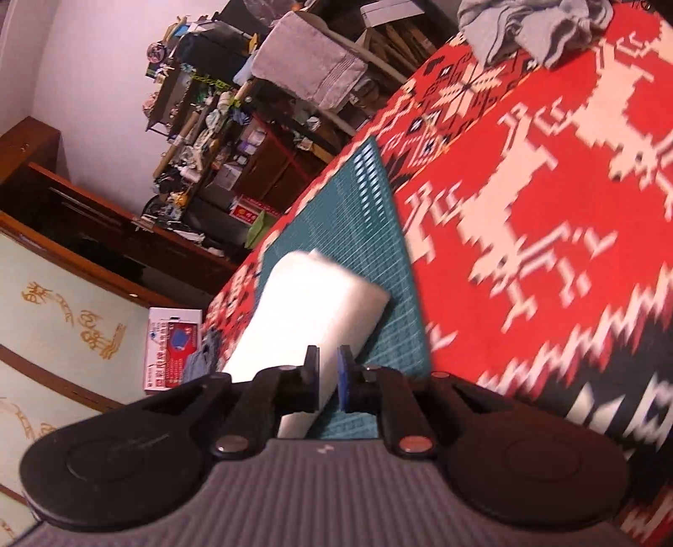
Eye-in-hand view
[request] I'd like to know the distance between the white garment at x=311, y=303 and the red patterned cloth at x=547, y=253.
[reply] 0.173m.
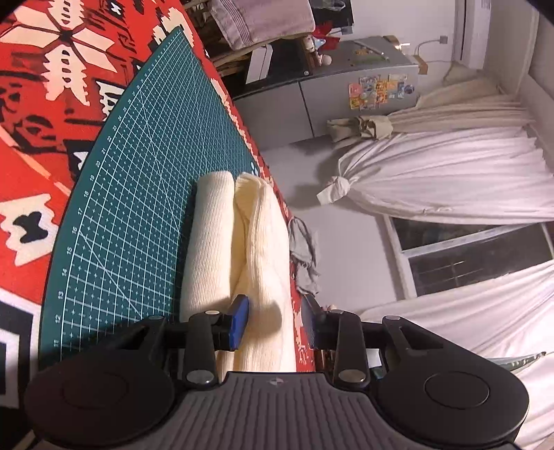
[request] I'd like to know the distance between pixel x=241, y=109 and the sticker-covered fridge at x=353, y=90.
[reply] 0.737m.
